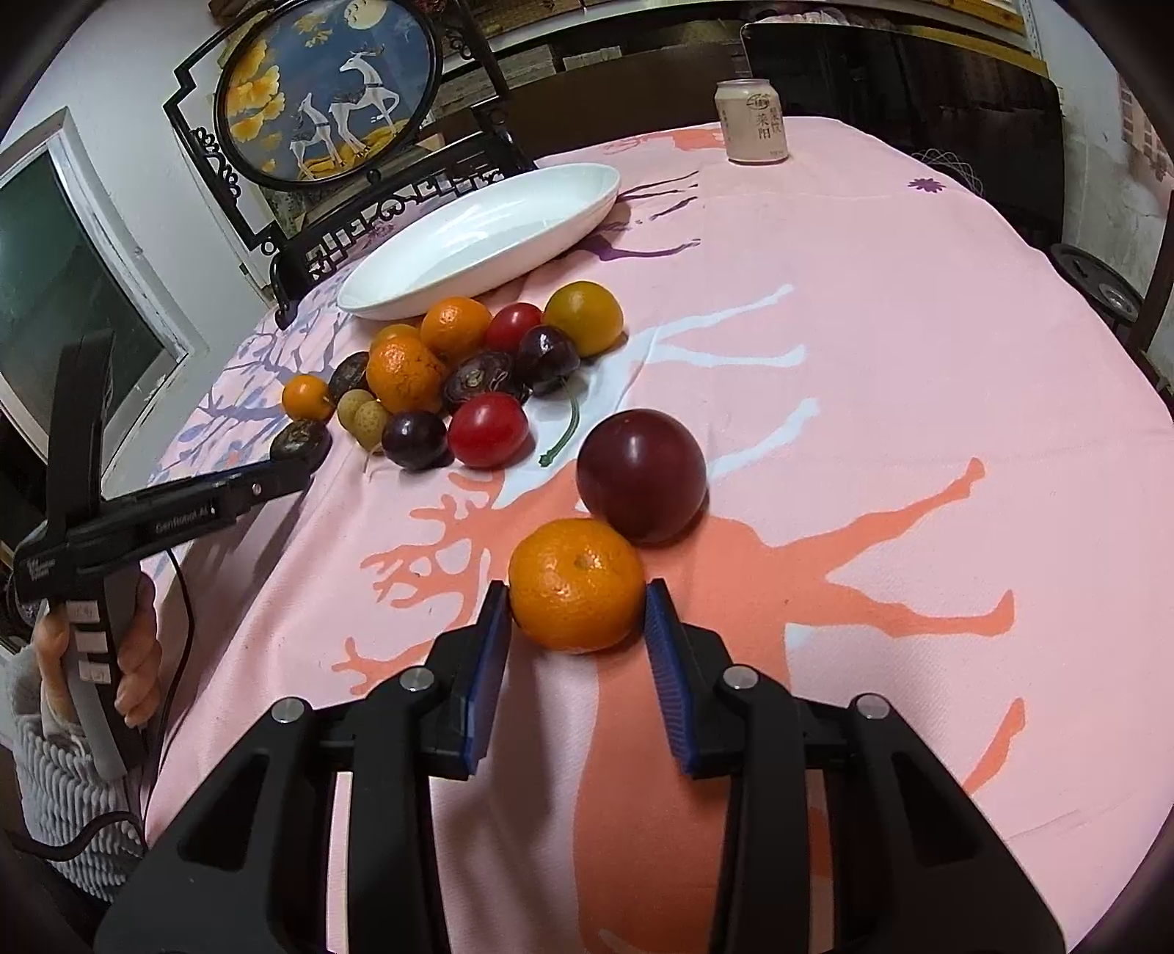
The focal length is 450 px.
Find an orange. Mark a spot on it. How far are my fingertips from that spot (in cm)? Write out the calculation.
Where the fingertips would meet: pixel (584, 603), depth ≈ 12.9 cm
Orange: pixel (577, 577), depth ≈ 11.1 cm
Forward = object depth − fingertip depth = 11.1 − 12.9 = -1.8 cm
Right of the fingertips ≈ -0.2 cm
Down from the fingertips ≈ -1.2 cm
Distance = √(forward² + right² + down²) = √((-1.8)² + (-0.2)² + (-1.2)²) = 2.2 cm
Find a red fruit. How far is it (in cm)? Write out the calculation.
Location: (486, 428)
Opposite edges: (451, 450), (524, 413)
Apparent size = √((524 − 451)² + (450 − 413)²) = 82 px
True size ≈ 3.3 cm
Depth = focal length × true size ÷ apparent size = 450 × 3.3 ÷ 82 = 18.1 cm
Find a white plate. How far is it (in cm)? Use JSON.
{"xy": [483, 240], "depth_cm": 37.0}
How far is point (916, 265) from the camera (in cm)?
18.2
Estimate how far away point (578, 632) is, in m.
0.111
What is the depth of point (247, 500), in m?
0.177
